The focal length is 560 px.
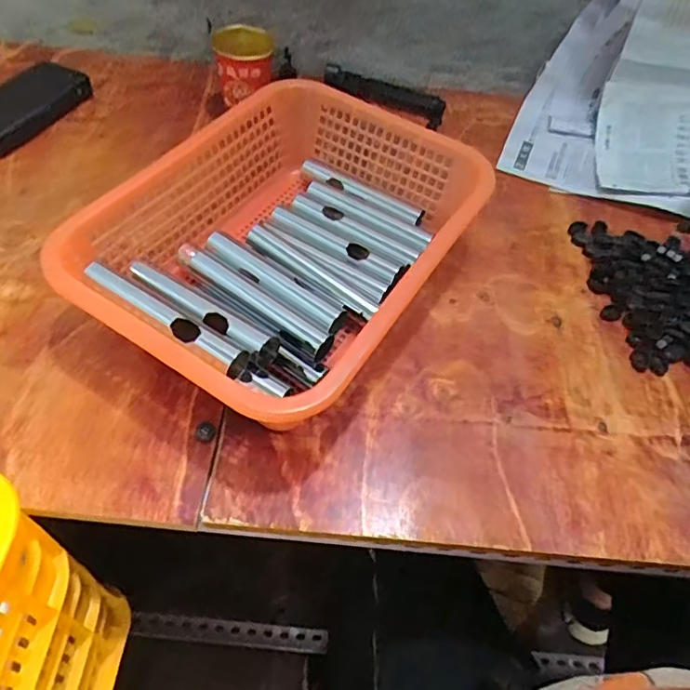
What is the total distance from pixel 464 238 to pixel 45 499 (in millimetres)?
436

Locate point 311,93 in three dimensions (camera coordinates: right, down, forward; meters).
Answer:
(-0.034, -0.253, 0.559)

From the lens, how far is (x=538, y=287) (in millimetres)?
538

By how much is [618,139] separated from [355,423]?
0.471 metres

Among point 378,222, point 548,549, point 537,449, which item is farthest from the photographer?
point 378,222

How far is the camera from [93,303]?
388 millimetres

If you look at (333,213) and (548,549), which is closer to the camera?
(548,549)

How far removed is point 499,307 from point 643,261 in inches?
6.24

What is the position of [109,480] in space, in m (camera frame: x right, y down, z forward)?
(-0.172, 0.099, 0.405)

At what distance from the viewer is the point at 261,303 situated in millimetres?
452

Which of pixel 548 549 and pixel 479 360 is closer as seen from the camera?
pixel 548 549

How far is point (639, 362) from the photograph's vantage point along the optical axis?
0.496 m

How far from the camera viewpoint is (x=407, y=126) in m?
0.524

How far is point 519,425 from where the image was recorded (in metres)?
0.455

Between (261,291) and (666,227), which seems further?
(666,227)

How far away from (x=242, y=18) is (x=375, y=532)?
627 millimetres

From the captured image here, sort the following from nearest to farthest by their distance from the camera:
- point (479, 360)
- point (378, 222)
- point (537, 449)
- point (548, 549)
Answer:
point (548, 549)
point (537, 449)
point (479, 360)
point (378, 222)

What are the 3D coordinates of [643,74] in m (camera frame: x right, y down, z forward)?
(0.331, -0.299, 0.617)

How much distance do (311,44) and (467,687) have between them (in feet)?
2.324

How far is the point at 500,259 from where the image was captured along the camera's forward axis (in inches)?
22.17

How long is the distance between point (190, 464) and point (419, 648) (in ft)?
0.974

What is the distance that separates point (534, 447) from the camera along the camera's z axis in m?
0.443

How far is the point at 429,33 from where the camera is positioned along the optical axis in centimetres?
72.4
